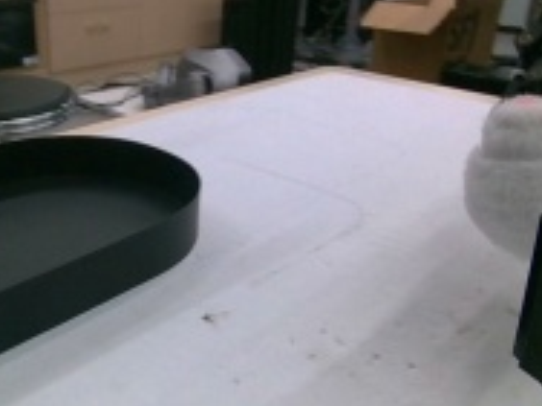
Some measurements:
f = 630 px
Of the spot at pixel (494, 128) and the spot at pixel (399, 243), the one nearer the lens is the spot at pixel (494, 128).
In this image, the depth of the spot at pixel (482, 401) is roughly 10.1 inches.
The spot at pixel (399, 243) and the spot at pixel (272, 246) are 2.9 inches apart.
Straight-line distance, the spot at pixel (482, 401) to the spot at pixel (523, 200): 3.4 inches.
